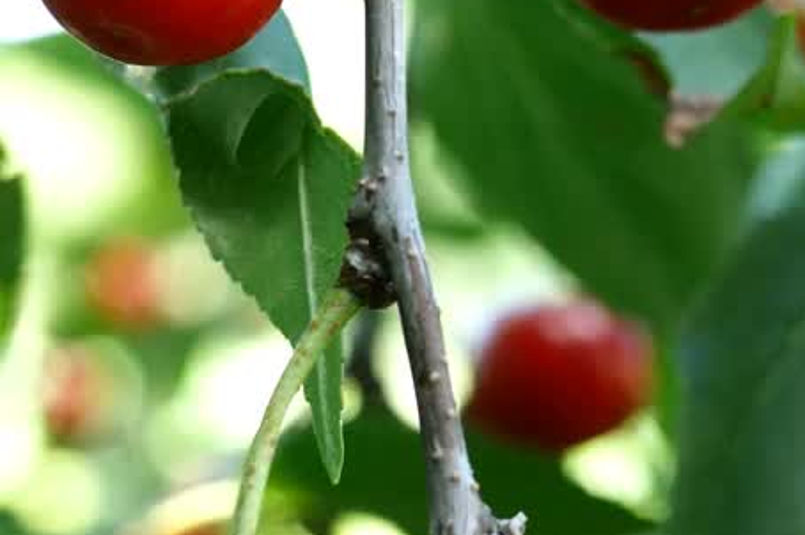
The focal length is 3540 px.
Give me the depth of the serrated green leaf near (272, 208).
22.1 cm

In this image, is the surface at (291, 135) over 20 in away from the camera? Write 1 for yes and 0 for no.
0

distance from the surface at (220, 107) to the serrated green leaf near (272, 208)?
0.9 cm

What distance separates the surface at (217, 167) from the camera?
22.5 cm

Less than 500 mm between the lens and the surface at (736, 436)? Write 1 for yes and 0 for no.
1

